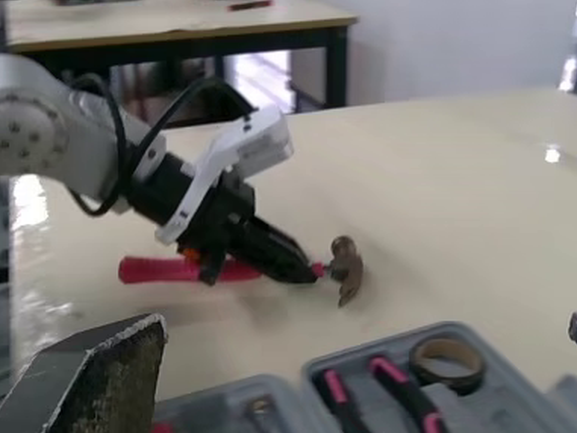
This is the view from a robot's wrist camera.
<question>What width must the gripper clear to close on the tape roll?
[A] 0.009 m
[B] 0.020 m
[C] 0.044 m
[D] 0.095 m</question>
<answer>[C] 0.044 m</answer>
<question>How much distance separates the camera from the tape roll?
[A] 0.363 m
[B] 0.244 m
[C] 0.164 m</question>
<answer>[A] 0.363 m</answer>
